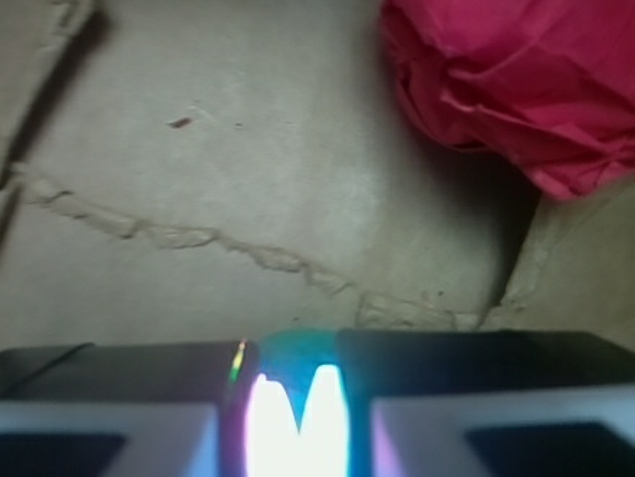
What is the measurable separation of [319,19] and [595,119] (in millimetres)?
62

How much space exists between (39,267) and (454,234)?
3.44 inches

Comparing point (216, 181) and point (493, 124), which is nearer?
point (493, 124)

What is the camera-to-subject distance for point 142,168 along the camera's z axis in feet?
0.311

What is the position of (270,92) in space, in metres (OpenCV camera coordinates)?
(-0.010, -0.031, 0.100)

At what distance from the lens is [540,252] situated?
0.098m

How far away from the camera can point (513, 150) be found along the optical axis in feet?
0.228

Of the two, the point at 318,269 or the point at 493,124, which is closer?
the point at 493,124

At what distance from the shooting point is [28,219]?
3.54 inches

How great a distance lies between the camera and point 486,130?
0.225 ft

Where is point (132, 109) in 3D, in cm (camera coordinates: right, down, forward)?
(-3.8, -2.7, 9.5)

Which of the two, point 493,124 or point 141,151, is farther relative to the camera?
point 141,151

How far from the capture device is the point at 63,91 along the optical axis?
0.301 ft

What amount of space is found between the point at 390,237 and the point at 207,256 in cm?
3.9

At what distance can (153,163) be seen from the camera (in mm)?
95

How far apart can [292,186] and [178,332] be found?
38 mm

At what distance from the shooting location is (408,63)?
0.086 meters
